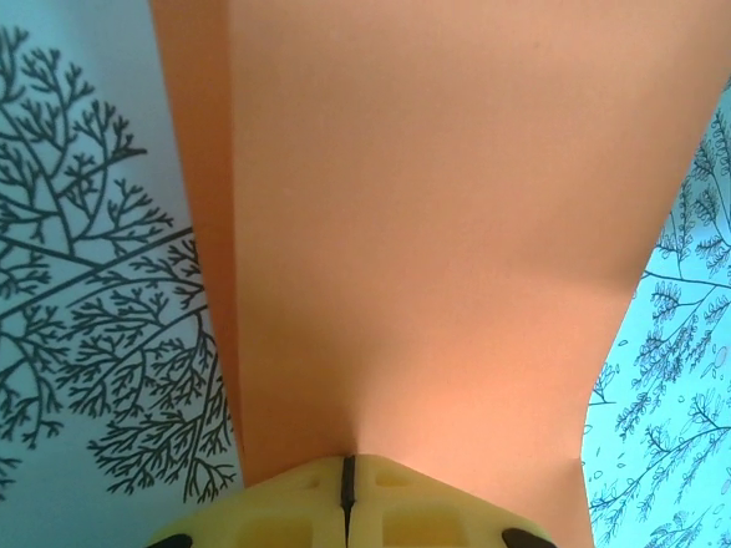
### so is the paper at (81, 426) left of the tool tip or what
Yes

